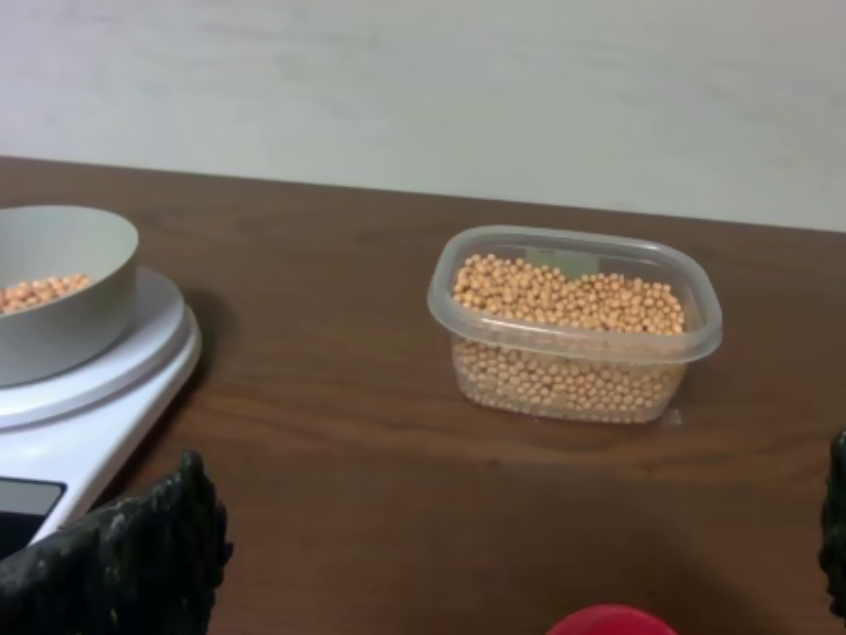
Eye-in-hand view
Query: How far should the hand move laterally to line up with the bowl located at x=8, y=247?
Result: left 27.8cm
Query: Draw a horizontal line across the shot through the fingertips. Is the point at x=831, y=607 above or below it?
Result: below
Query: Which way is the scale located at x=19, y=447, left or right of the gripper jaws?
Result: left
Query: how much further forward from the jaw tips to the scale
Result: 14.8cm
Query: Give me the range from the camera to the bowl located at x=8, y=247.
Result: 33.6cm
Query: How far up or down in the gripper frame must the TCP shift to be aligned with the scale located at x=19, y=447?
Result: down 10.7cm
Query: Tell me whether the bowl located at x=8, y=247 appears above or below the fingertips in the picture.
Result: above
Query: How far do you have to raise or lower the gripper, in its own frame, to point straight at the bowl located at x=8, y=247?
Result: down 4.6cm
